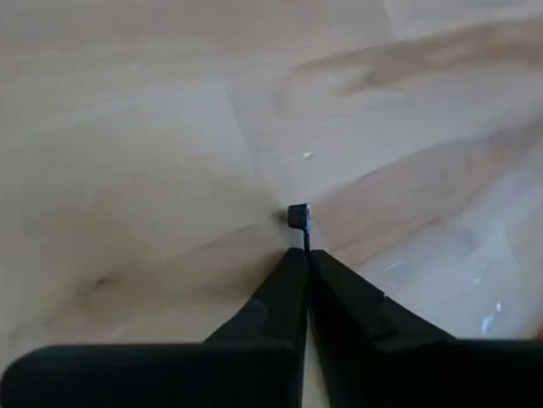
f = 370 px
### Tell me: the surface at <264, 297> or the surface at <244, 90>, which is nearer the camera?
surface at <264, 297>

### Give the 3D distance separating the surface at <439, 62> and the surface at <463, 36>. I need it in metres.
0.022

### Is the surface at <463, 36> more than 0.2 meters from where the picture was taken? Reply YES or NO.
NO.

